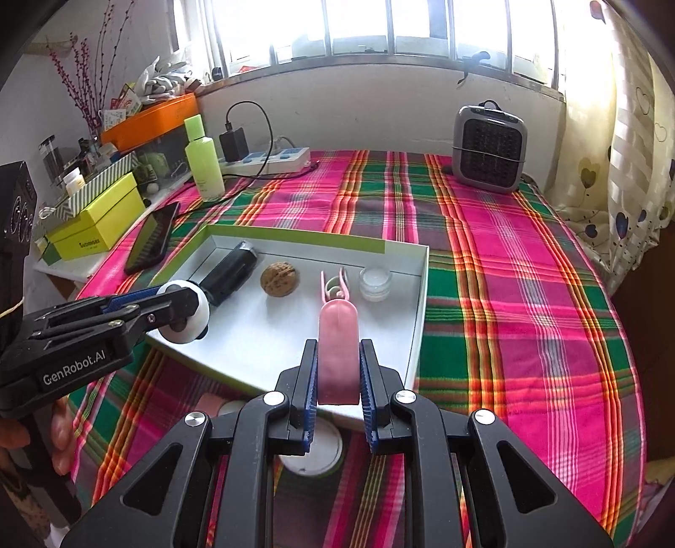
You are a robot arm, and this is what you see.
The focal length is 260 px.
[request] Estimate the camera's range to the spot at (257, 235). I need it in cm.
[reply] That's 25.6 cm.
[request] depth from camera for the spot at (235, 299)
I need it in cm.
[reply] The camera is 23.0 cm from the spot at (235, 299).
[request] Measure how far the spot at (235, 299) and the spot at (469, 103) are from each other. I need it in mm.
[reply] Looks like 604 mm.
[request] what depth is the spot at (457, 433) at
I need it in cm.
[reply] About 6.3 cm.
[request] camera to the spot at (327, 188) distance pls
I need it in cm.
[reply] 37.1 cm, roughly.
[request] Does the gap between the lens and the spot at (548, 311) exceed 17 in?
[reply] nope
